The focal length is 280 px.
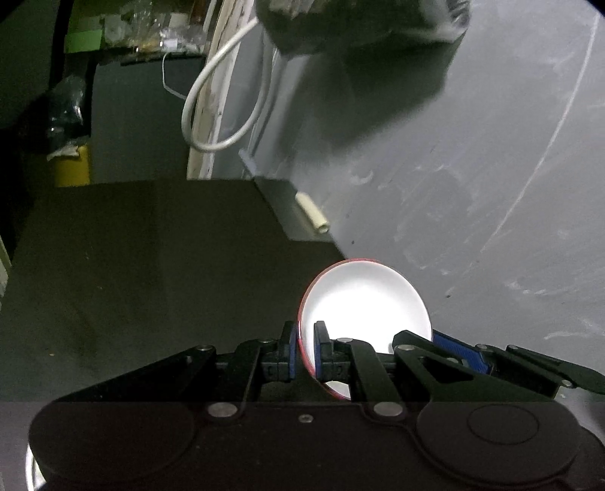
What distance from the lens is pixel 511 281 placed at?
222 mm

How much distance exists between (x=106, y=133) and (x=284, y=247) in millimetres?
921

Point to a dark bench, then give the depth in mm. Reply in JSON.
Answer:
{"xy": [132, 283], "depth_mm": 272}

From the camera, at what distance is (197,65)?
0.79m

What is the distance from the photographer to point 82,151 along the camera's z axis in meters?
1.06

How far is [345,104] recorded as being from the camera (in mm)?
389

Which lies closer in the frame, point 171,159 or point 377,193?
point 377,193

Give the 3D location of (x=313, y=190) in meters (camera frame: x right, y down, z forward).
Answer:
(0.013, -0.121, 0.488)

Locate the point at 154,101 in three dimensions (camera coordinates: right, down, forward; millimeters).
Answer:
(-547, -567, 790)

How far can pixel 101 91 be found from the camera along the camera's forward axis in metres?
0.65

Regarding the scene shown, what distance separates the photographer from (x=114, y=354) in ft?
0.69

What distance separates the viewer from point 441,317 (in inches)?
11.74

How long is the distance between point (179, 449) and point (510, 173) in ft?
0.99

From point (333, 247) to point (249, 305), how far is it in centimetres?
18.1

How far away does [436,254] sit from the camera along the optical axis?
0.30 meters

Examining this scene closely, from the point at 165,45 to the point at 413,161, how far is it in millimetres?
1092

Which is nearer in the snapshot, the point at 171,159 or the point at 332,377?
the point at 332,377

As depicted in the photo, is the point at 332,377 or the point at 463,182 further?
the point at 463,182
